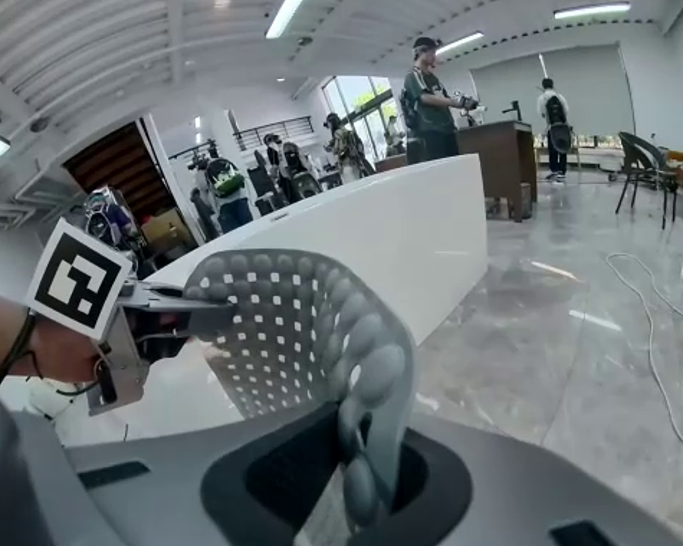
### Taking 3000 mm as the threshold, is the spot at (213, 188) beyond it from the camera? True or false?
false

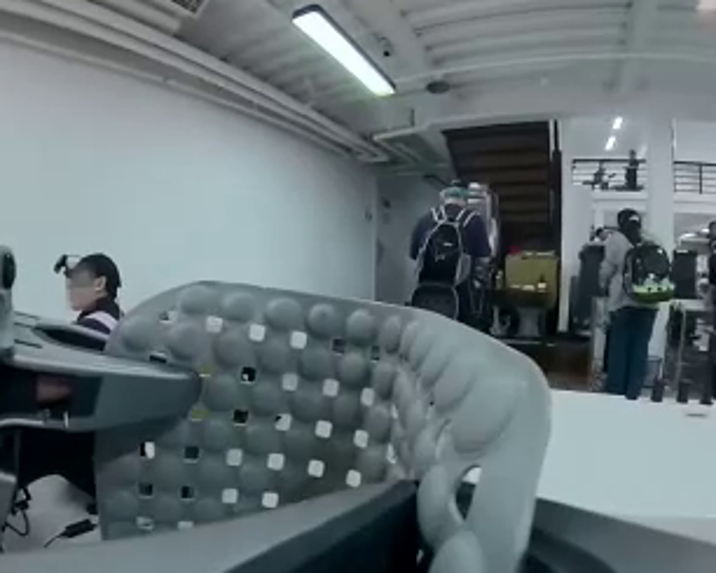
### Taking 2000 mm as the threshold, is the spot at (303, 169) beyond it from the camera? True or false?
true

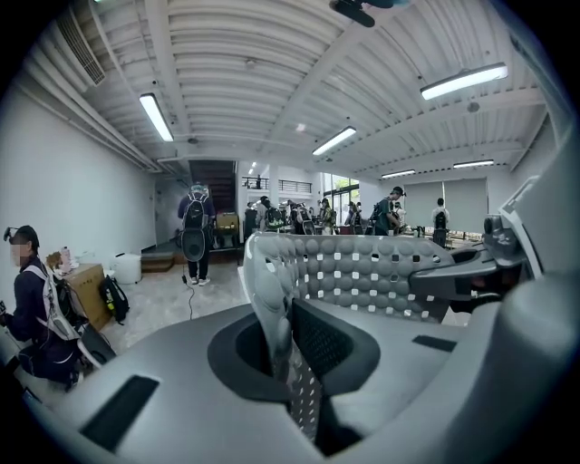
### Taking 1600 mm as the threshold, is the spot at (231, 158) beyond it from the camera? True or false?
true

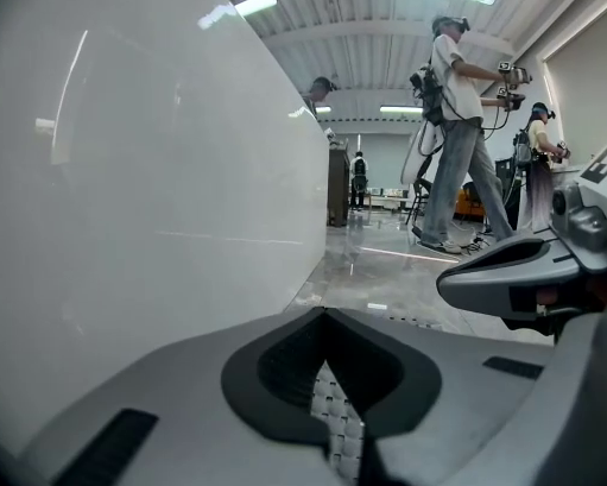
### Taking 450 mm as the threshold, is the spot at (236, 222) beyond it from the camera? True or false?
false

